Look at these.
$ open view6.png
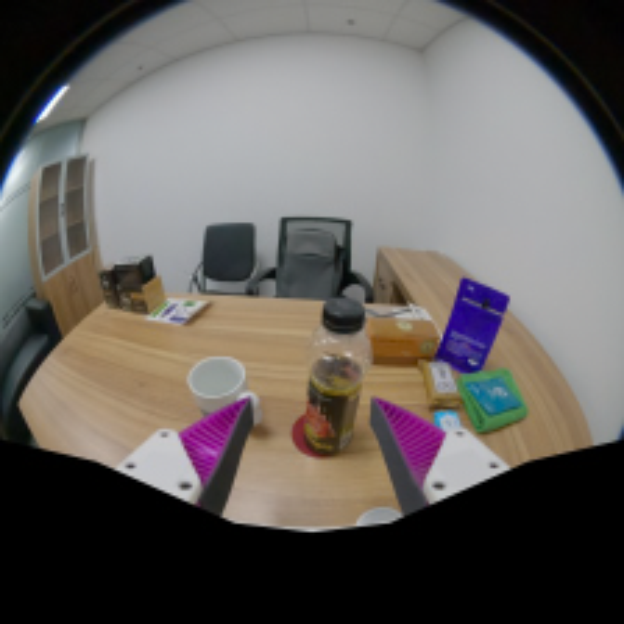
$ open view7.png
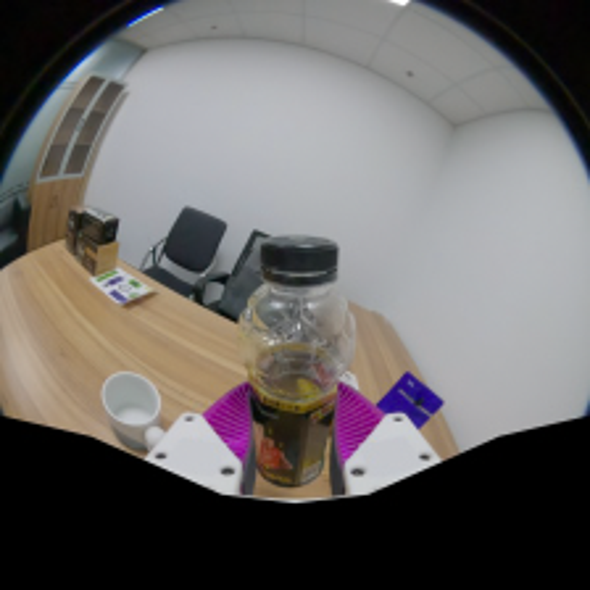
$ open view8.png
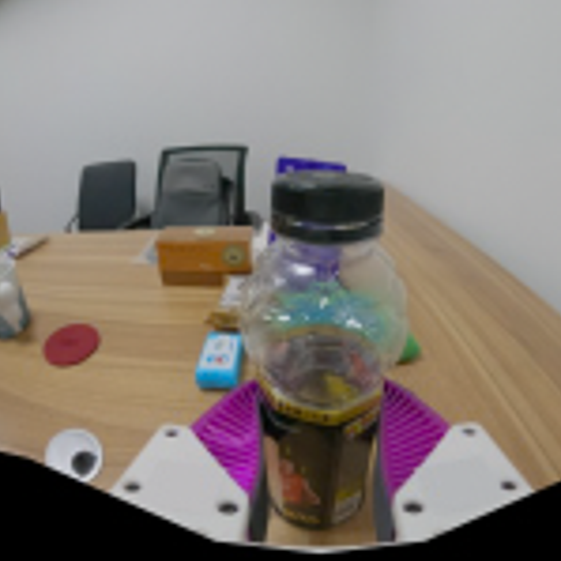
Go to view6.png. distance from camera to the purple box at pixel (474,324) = 44.1 centimeters.
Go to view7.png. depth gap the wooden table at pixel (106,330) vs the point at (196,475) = 31.5 centimeters.
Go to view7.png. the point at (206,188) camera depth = 149.9 centimeters.
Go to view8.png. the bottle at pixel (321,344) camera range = 9.4 centimeters.
